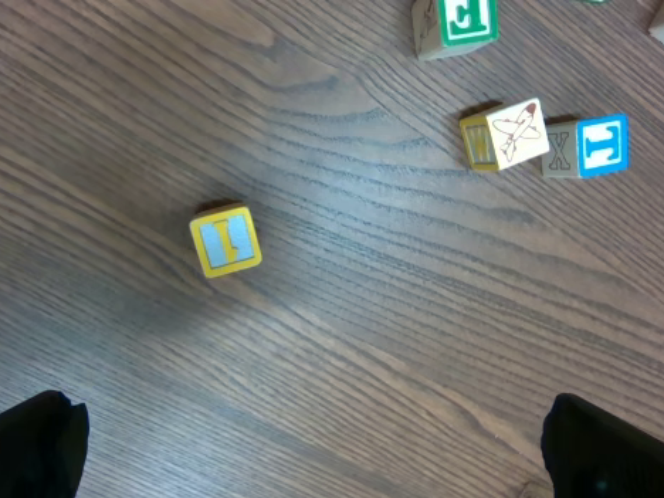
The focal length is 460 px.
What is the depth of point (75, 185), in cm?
24.0
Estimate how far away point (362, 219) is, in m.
0.27
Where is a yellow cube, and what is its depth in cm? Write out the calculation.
Position in the image: (222, 227)
Opposite edges: (217, 209), (234, 271)
Apparent span = √((234 − 217)² + (271 − 209)²) = 64 px
Physical span ≈ 3.1 cm
Distance = focal length × physical span ÷ apparent span = 460 × 3.1 ÷ 64 = 22.3 cm
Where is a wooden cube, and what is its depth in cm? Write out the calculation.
Position in the image: (456, 23)
Opposite edges: (414, 30), (499, 25)
Apparent span = √((499 − 414)² + (30 − 25)²) = 85 px
Physical span ≈ 4.2 cm
Distance = focal length × physical span ÷ apparent span = 460 × 4.2 ÷ 85 = 22.7 cm
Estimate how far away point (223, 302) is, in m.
0.26
